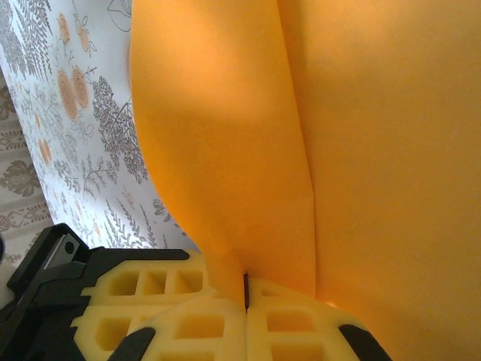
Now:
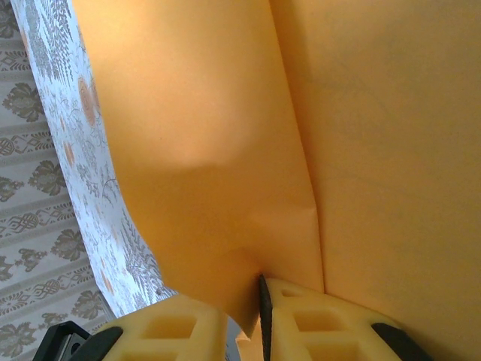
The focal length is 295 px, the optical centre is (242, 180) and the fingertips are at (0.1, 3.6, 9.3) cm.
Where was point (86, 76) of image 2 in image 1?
[67, 68]
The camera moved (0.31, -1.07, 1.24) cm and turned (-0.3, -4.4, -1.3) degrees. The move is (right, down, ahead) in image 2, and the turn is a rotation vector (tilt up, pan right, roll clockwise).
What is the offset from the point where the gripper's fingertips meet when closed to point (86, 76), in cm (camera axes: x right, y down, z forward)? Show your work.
In image 1: (67, 68)
Lens distortion: small
With the camera's turn undone = (67, 68) rotated by (0.3, 4.4, 1.3) degrees = (98, 67)
Disparity in x = 98 - 86 = 12 px
Pixels from centre = 98 - 242 = -144 px
Depth = (focal length * move right - pixels from centre * move ahead) / disparity = (295 * 0.31 - (-144) * 1.24) / 12 = (91.45 - (-178.56)) / 12 = 270.01 / 12 = 22.5 cm
Right of the camera ≈ -12.1 cm
Down from the camera ≈ -8.0 cm
Offset = (right, down, depth) - fingertips = (-12.1, -8.0, 22.5) - (0.1, 3.6, 9.3) = (-12.2, -11.6, 13.2) cm
Between the fingers? no
